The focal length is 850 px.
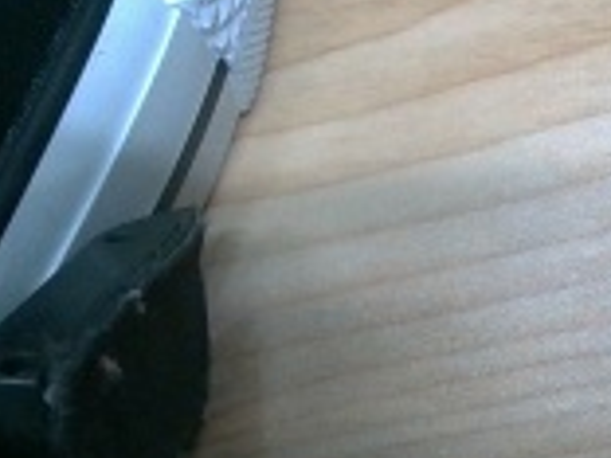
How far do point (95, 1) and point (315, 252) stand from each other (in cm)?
4.1

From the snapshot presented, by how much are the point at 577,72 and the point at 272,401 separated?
0.065 metres

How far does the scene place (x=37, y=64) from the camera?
3.64 inches

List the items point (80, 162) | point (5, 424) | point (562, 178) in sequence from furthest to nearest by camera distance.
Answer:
point (562, 178)
point (80, 162)
point (5, 424)

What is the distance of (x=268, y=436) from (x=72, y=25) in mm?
52

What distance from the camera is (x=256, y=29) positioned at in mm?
122

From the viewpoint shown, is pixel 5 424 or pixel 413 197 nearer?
pixel 5 424

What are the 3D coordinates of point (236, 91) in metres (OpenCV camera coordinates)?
(-0.009, -0.019, 0.120)

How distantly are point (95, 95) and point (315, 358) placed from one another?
40 millimetres

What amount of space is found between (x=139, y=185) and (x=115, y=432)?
0.032 metres

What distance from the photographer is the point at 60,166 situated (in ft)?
0.277

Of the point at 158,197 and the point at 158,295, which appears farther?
the point at 158,197

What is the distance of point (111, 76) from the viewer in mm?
97

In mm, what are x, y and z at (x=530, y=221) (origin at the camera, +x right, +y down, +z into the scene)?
(30, -1, 112)

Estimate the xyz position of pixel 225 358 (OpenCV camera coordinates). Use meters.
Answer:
(-0.010, 0.016, 0.109)

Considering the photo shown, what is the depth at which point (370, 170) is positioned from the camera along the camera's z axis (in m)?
0.119

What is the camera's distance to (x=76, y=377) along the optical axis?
6.4cm

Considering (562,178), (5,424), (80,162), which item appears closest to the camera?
(5,424)

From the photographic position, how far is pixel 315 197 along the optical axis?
0.386 ft

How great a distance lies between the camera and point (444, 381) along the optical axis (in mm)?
103

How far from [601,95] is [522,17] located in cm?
1.8

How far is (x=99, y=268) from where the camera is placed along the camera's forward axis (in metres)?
0.078

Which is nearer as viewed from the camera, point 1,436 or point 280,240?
point 1,436
